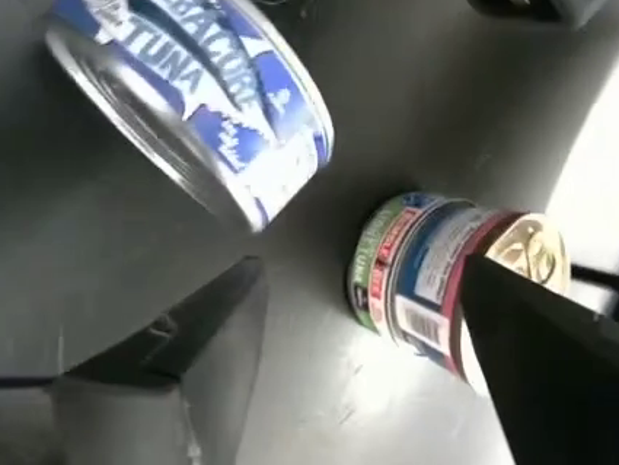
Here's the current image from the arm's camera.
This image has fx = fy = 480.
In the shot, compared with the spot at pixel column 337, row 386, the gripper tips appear higher.
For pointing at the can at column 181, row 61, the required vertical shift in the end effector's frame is up.
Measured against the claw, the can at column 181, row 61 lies left.
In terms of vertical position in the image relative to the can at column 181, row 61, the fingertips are further down.
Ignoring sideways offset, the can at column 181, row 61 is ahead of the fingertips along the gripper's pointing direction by 9 mm.
